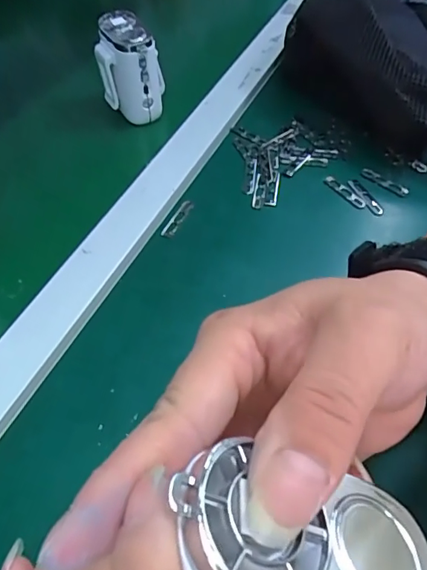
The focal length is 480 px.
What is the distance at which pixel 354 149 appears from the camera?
1.454 ft

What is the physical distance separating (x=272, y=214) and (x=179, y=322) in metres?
0.129

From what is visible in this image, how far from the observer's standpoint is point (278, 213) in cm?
40.1

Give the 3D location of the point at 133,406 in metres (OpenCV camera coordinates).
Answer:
(-0.050, 0.075, 0.298)

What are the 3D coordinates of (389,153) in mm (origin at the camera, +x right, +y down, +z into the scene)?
(159, -119, 438)

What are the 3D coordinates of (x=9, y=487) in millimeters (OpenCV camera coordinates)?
(-115, 114, 269)

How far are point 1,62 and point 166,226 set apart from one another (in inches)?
21.04

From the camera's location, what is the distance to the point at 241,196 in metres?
0.411

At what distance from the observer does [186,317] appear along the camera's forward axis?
335 mm

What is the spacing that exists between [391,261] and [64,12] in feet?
2.666

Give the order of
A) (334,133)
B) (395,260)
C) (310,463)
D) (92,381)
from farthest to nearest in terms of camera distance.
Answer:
(334,133), (92,381), (395,260), (310,463)

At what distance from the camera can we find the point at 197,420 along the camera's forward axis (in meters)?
0.131

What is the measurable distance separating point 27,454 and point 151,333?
105 millimetres

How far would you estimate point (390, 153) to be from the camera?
0.437 metres

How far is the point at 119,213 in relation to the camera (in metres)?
0.397

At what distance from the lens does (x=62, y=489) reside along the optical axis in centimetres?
26.9

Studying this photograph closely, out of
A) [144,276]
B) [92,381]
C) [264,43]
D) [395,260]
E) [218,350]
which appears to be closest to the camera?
[218,350]

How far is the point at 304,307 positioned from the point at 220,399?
0.128 ft

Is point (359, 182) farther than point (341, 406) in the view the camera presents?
Yes

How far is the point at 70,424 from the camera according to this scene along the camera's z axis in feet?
0.955

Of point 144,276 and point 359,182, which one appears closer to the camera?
point 144,276

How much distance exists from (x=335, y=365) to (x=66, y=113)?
18.35 inches

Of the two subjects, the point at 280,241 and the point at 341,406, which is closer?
the point at 341,406
